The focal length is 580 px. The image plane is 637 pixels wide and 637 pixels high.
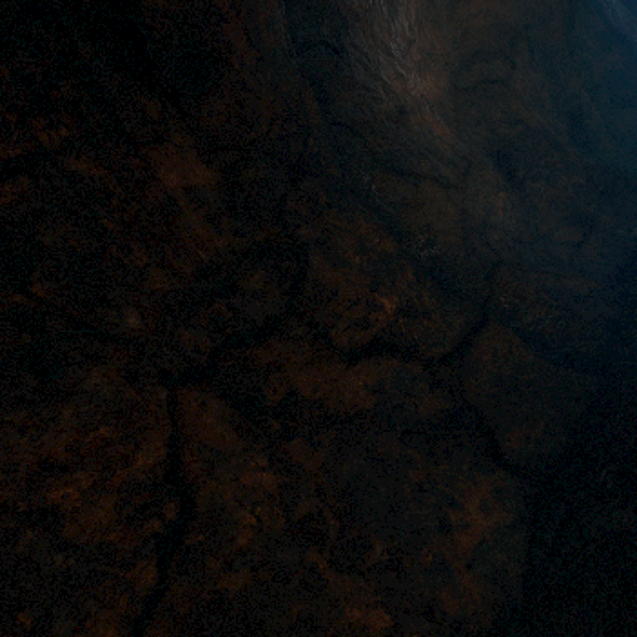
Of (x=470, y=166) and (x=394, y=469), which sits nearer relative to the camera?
(x=394, y=469)

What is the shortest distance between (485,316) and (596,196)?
12.3ft

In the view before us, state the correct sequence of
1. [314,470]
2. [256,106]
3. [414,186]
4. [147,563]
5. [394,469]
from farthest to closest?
[414,186] → [256,106] → [394,469] → [314,470] → [147,563]

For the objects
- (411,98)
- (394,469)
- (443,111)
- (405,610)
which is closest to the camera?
(405,610)

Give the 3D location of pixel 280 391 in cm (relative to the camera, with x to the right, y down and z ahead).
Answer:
(-25, 50, 393)

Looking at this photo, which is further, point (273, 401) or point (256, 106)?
point (256, 106)

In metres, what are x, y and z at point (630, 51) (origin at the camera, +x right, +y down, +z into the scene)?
(8.04, -6.83, 14.62)

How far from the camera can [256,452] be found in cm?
349

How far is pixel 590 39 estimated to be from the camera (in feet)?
40.5

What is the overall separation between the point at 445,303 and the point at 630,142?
908cm

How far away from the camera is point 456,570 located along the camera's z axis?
147 inches

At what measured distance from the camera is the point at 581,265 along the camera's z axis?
7.04m

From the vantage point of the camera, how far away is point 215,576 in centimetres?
302

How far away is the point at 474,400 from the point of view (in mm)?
4654

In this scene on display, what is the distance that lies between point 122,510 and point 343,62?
460 centimetres

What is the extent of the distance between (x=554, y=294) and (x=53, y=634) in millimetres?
5150

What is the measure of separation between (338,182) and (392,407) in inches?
82.6

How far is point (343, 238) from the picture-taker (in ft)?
15.7

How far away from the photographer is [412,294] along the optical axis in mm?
4970

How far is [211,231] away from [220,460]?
1.67m

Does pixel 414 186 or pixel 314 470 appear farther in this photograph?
pixel 414 186

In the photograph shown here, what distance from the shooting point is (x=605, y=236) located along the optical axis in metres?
7.59

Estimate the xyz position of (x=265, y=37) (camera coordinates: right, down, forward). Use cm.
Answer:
(-41, -224, 473)
